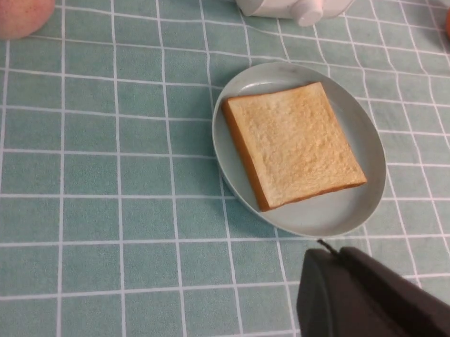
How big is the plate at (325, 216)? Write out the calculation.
Physical span ≈ 18.6 cm
Opposite edges: (219, 97), (378, 203)
Span in pixels = √((378 - 219)² + (203 - 97)²) = 191 px
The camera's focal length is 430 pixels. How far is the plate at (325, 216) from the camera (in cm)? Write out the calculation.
Depth = focal length · physical span / span in pixels = 430 · 18.6 / 191 = 41.9 cm
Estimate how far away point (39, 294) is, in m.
0.316
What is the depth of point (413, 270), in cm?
43.8
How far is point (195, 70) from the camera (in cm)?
43.5
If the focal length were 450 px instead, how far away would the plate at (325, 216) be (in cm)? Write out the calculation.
Depth = focal length · physical span / span in pixels = 450 · 18.6 / 191 = 43.8 cm
